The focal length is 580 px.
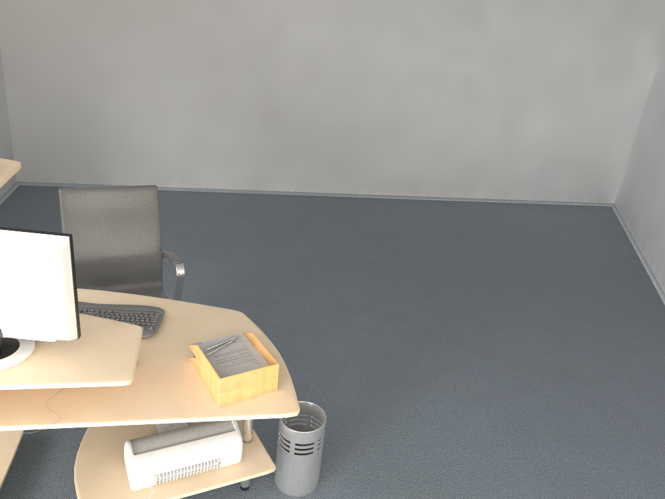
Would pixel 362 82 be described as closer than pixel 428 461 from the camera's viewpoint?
No

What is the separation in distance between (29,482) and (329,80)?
4703 mm

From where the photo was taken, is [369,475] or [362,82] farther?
[362,82]

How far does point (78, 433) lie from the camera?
9.24 ft

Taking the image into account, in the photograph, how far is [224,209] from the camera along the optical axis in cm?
585

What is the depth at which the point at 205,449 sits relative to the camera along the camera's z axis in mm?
2240

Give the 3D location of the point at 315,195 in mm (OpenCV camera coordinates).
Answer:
(-188, -608, 6539)

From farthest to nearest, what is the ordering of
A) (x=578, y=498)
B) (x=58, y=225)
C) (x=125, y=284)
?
1. (x=58, y=225)
2. (x=125, y=284)
3. (x=578, y=498)

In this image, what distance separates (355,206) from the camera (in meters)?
6.33

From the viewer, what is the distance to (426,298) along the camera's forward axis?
449cm

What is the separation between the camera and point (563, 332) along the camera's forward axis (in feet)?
13.8

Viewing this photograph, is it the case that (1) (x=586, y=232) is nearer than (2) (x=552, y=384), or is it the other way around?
(2) (x=552, y=384)

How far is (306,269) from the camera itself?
4.76 meters

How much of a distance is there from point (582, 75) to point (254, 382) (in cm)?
603

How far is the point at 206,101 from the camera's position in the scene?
5.92 m

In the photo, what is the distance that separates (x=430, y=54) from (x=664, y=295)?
130 inches

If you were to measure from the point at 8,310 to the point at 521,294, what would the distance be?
12.8 feet

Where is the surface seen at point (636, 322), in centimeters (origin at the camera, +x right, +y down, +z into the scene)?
(236, 57, 448)

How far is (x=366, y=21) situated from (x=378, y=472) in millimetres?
4623

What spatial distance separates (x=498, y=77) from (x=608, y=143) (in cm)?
174

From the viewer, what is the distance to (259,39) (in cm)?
578

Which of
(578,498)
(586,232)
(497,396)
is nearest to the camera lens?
(578,498)

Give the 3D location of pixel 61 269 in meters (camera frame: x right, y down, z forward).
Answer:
(-0.84, 0.06, 1.79)
